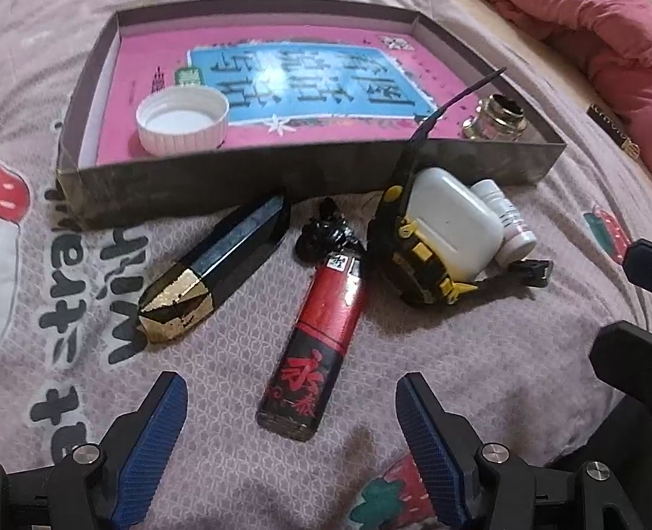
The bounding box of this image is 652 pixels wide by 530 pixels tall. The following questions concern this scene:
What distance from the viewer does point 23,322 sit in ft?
0.38

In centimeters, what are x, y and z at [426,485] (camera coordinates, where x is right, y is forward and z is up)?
(2.7, 8.1, -5.5)

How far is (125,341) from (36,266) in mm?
57

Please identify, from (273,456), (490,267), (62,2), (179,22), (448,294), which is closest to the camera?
(273,456)

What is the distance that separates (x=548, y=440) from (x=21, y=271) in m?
0.27

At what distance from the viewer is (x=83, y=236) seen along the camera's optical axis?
0.466ft

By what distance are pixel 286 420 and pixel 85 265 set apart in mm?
105

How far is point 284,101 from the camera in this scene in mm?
220

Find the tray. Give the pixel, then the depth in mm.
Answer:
[301, 179], 172 mm

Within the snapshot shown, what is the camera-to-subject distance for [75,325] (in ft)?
0.40

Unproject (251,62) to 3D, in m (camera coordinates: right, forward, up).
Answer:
(-0.052, 0.245, 0.149)

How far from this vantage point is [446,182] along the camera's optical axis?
0.18 meters

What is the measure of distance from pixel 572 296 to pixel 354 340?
14.3 centimetres

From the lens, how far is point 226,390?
0.13 meters

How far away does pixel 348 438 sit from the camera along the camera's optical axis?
0.13 meters

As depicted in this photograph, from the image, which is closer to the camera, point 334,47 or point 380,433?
point 380,433

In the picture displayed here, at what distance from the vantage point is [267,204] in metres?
0.16

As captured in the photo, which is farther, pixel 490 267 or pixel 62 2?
pixel 62 2

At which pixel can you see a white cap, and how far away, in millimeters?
(183, 117), 181 millimeters
